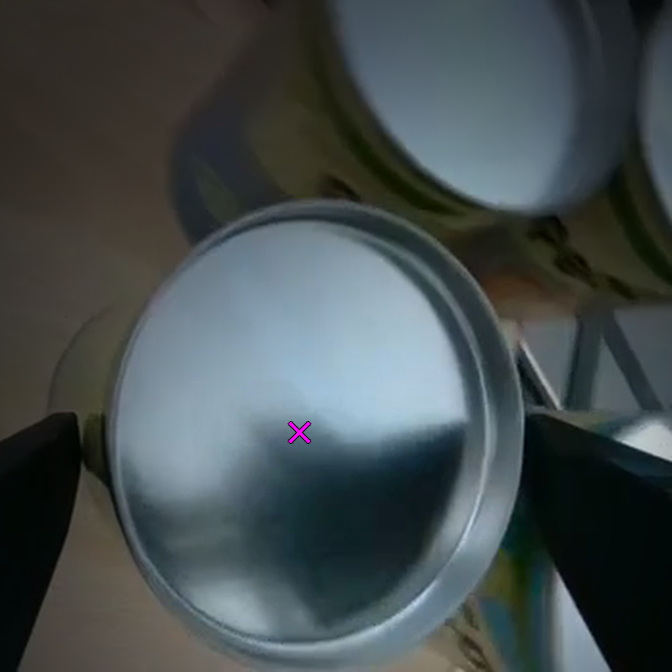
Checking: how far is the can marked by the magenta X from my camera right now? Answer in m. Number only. 0.10
